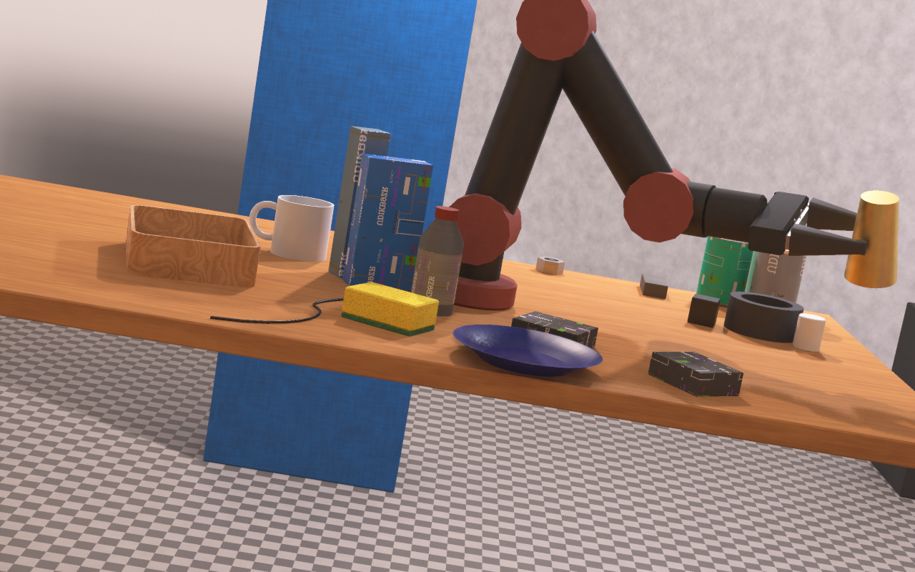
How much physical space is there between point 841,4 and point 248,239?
13.817ft

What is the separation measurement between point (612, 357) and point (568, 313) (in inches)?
8.99

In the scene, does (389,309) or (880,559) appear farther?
(880,559)

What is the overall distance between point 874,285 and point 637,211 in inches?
12.70

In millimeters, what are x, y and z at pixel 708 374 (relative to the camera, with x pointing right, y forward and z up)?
(289, 1655, -102)

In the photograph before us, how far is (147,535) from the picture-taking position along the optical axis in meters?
2.993

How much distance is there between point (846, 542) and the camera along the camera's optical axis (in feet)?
12.164

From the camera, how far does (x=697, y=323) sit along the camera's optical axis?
207.9 centimetres

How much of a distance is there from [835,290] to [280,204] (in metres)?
3.996

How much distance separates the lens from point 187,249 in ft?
5.867

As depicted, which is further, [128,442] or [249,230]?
[128,442]

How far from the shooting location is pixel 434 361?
1.611 m

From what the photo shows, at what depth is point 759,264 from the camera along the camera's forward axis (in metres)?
2.220

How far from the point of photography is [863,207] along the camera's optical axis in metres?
1.832

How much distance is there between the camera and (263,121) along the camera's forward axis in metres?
3.328

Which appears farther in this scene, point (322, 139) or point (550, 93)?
point (322, 139)

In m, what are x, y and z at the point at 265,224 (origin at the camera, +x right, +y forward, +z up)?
(-0.306, 2.288, 0.097)
